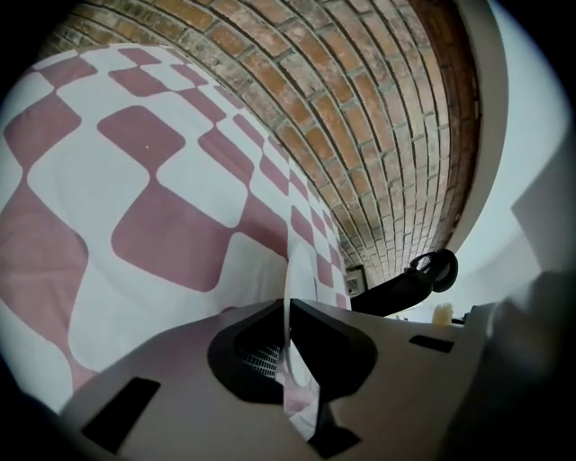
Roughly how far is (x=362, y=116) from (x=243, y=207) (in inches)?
15.34

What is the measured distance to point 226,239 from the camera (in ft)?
0.408

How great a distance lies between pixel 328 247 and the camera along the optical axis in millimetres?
363

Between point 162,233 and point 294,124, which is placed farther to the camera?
point 294,124

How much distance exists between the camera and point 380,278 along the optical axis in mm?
1226

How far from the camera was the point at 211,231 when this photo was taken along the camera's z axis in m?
0.115

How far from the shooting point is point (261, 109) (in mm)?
275

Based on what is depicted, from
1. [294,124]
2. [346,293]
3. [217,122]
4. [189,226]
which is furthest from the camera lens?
[346,293]

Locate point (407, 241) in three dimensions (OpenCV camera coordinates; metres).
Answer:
(0.770, 0.060, 0.696)

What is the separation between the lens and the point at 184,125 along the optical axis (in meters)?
0.116

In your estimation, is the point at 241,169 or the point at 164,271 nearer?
the point at 164,271

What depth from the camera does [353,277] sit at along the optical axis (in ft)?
3.082

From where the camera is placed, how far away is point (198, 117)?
0.453 ft

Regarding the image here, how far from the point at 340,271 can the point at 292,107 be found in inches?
18.48

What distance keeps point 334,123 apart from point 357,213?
0.376 meters

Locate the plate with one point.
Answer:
(288, 298)

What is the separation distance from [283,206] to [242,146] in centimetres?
12.5

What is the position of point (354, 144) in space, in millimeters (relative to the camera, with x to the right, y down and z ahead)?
(199, -256, 332)
